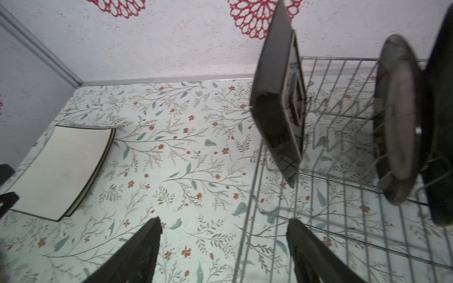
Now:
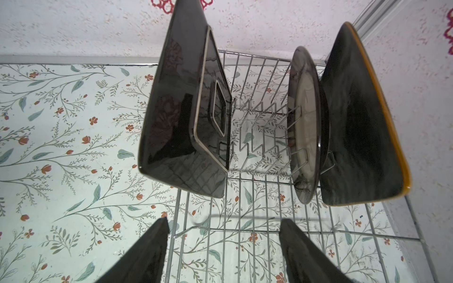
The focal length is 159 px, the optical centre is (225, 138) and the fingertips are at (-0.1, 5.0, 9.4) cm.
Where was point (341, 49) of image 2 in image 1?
[450, 32]
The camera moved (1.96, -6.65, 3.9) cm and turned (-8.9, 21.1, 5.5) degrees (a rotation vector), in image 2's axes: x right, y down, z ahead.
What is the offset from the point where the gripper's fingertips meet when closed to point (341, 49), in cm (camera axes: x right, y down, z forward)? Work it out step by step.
Same point in image 1: (450, 32)
Lens distortion: small
With the camera's turn undone = (450, 32) rotated by (8.9, -21.1, -5.5) degrees = (335, 21)
Parallax in y = 21 − 49 = -28 px
Pixels from centre = 21 − 138 = -117 px
Depth = (focal length × move down − pixels from centre × move ahead) / parallax = (159 × (-6.65) − (-117) × 3.9) / (-28) = (-1057.35 − (-456.3)) / (-28) = -601.05 / (-28) = 21.5 cm
Right of the camera ≈ 15.8 cm
Down from the camera ≈ -11.2 cm
From the fingertips = (right, down, depth) − fingertips = (15.8, -11.2, 21.5) − (-0.1, 5.0, 9.4) = (15.9, -16.2, 12.1) cm
Would closing now pinch that exact spot? no
